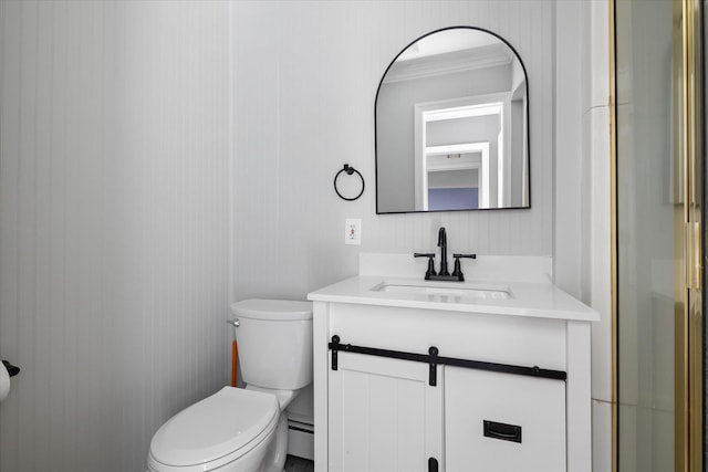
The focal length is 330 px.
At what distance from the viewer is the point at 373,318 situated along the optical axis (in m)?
1.12

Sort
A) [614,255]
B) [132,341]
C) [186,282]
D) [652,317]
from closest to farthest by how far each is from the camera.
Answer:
1. [652,317]
2. [614,255]
3. [132,341]
4. [186,282]

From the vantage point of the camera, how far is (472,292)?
131 centimetres

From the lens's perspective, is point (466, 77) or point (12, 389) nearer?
point (12, 389)

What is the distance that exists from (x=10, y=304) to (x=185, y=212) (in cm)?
70

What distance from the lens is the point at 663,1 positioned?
79 cm

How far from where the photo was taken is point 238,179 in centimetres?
188

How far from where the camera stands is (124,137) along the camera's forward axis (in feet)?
4.25

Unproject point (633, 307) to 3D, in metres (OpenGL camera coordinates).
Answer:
(0.80, -0.21, -0.95)

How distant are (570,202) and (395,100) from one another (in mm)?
851

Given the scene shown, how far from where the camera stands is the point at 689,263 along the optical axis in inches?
26.1

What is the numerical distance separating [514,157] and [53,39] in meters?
1.69

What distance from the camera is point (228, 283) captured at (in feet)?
6.11

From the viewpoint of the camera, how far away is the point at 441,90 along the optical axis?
58.1 inches

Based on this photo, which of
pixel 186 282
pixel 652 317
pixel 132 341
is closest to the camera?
pixel 652 317

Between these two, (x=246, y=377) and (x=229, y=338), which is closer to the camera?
(x=246, y=377)

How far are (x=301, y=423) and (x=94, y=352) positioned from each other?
0.98 m

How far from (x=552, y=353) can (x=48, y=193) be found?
1.60 meters

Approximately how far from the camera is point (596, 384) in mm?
1065

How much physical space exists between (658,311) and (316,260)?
1.28 metres

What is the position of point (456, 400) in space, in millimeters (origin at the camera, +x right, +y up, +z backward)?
(304, -490, -992)

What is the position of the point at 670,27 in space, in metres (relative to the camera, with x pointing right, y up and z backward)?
(0.71, 0.47, -0.75)

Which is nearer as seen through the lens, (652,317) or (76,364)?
(652,317)
